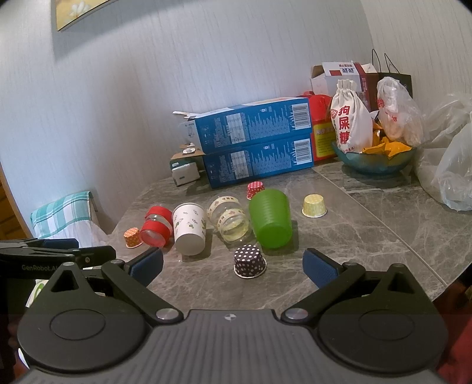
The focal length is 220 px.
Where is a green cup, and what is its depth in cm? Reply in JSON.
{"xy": [271, 221], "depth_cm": 32.6}
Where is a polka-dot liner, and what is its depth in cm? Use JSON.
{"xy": [250, 261], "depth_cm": 29.7}
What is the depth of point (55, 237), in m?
0.775
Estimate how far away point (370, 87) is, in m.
0.660
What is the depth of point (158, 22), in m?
0.607
